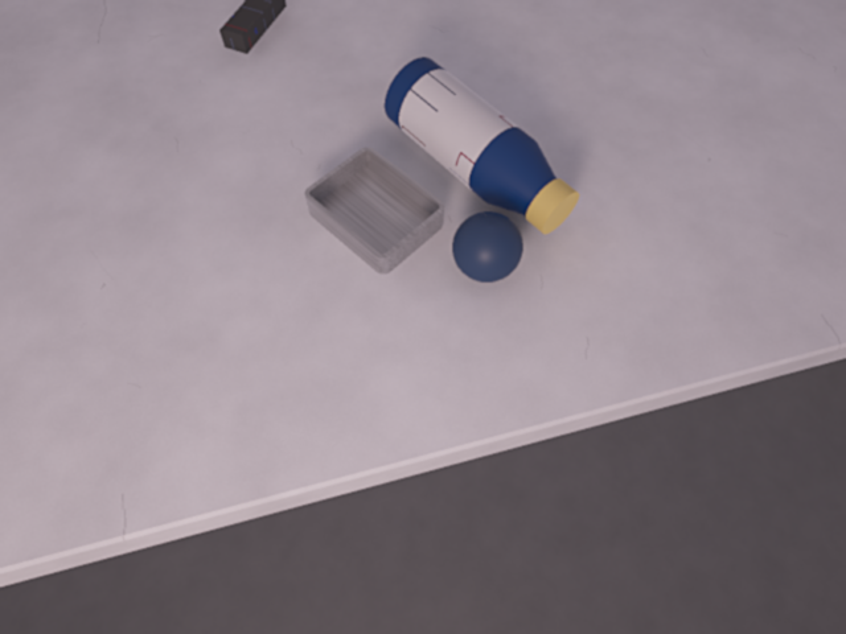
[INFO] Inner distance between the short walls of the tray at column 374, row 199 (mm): 64 mm
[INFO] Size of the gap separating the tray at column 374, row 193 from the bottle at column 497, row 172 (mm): 20 mm
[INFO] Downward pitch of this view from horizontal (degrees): 62 degrees
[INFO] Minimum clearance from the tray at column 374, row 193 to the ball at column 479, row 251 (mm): 17 mm
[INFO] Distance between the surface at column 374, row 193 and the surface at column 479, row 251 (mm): 93 mm
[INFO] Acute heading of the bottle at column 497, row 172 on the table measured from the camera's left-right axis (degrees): 49 degrees
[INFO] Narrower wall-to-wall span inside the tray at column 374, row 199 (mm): 49 mm
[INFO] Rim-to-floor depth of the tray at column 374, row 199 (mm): 14 mm
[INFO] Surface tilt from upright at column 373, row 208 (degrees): 90 degrees
